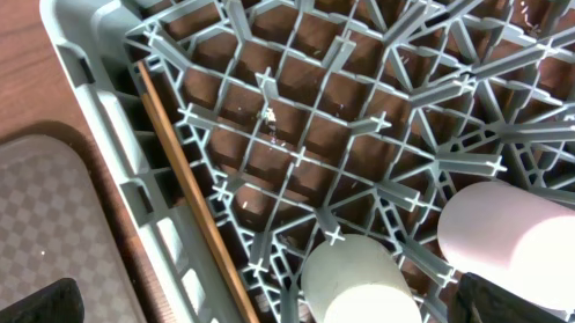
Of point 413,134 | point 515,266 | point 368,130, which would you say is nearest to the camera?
point 515,266

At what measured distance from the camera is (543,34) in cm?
31.4

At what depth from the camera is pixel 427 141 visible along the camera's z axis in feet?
1.032

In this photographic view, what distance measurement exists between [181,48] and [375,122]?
6.57 inches

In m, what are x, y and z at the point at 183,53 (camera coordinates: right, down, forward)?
(-0.084, -0.087, 0.299)

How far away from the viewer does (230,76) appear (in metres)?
0.308

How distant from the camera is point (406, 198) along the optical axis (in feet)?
0.936

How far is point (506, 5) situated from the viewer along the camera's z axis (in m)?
0.304

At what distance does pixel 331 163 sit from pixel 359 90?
0.065 metres

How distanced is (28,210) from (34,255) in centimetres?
4.2

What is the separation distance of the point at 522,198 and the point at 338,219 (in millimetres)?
130

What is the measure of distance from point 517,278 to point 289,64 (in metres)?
0.221

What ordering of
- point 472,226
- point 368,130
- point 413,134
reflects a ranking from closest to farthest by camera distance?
point 472,226, point 368,130, point 413,134

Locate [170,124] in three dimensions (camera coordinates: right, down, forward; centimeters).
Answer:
(-9.8, -3.1, 31.0)

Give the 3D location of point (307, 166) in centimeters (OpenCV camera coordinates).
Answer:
(1.6, 0.4, 32.3)

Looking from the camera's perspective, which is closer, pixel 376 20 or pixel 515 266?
pixel 515 266

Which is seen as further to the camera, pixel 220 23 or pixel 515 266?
pixel 220 23

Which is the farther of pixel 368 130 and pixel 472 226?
pixel 368 130

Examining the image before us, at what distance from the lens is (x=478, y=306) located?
8.7 cm

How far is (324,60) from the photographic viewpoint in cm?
30.6

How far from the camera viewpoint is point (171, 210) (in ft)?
0.882

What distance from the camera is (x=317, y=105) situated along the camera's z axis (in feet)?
1.022
